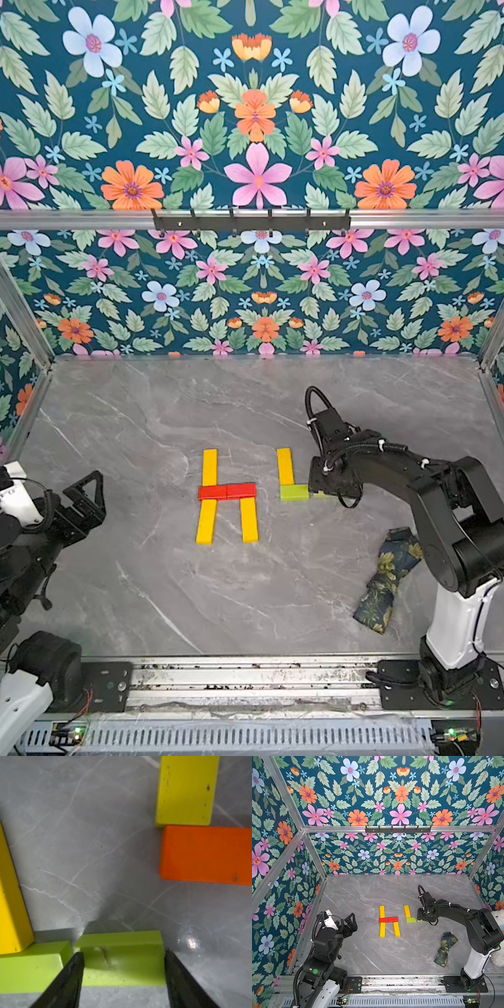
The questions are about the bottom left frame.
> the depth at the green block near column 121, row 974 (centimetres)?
around 9.0cm
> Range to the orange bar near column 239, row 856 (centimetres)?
around 7.9cm
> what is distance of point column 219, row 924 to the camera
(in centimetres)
around 10.0cm
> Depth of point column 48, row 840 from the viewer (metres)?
around 0.097m
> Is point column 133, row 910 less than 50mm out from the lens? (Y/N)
N
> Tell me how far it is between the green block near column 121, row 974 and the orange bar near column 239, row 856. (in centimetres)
around 9.3cm
